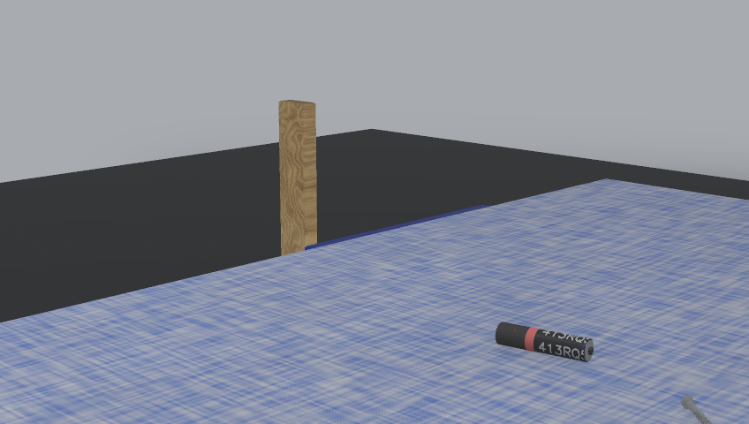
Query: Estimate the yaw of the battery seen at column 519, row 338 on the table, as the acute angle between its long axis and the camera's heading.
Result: approximately 56 degrees
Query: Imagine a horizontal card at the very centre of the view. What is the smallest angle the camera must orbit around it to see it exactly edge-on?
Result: approximately 12 degrees
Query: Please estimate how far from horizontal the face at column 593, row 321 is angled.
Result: approximately 0 degrees
